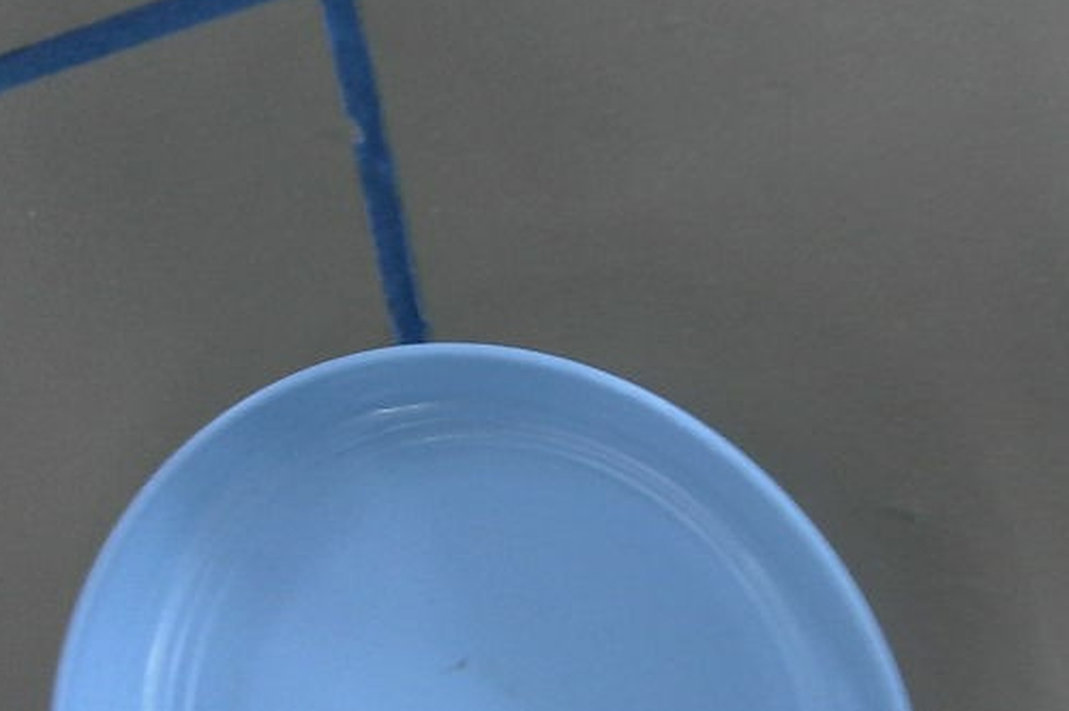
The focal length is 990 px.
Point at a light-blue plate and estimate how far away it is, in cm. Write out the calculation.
Position in the image: (457, 637)
Edges: (69, 638), (881, 638)
Size in the image = 881 - 69 = 812 px
True size ≈ 18.7 cm
Distance from the camera = focal length * true size / size in the image = 990 * 18.7 / 812 = 22.8 cm
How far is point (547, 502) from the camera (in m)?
0.232
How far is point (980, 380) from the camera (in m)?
0.220
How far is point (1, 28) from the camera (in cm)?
26.6
